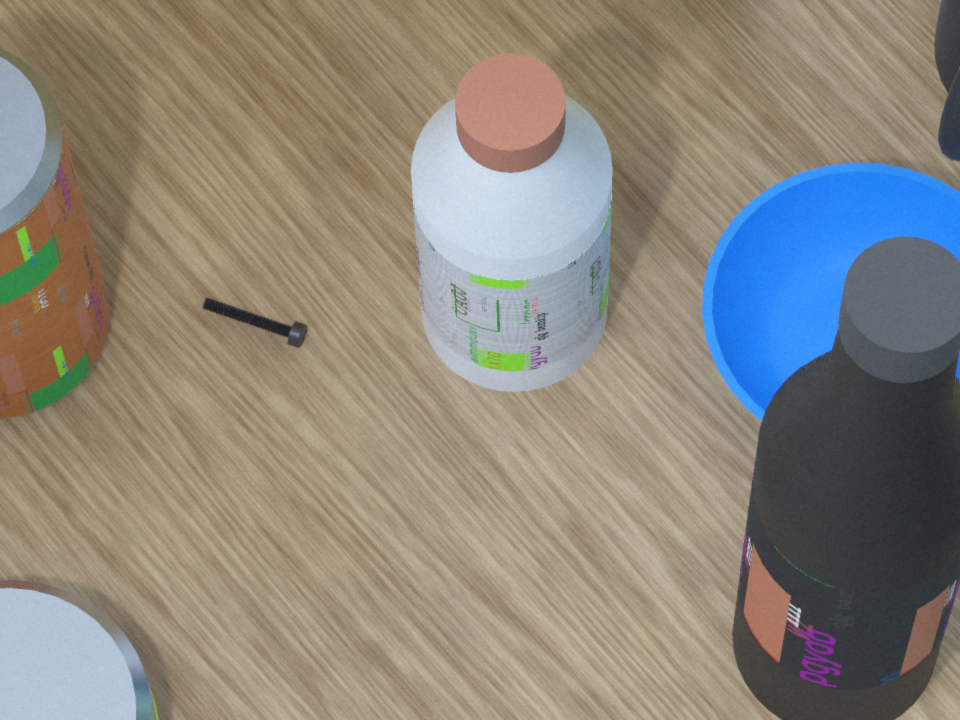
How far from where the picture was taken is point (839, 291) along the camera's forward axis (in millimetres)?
1073

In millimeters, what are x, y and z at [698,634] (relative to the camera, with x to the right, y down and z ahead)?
(64, 80, 1032)

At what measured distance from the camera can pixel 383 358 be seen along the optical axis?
1071 millimetres

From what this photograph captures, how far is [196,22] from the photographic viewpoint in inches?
44.12

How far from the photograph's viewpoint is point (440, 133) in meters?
0.985

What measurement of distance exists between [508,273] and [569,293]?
30mm

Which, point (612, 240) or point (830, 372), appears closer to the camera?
point (830, 372)

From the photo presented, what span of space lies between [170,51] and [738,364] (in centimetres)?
21.2

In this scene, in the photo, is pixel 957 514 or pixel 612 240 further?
pixel 612 240

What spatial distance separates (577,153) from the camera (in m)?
0.979

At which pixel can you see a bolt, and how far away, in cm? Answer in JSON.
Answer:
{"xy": [259, 321], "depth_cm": 107.1}

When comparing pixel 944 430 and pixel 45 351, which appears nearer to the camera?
pixel 944 430

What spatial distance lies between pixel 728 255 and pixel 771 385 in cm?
4.1

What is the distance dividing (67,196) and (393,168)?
14.4 centimetres

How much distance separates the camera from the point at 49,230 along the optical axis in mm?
980

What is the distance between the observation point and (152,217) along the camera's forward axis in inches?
42.99

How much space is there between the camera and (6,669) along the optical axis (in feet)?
3.261

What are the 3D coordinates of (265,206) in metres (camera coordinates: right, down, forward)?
(-0.066, -0.047, 1.093)
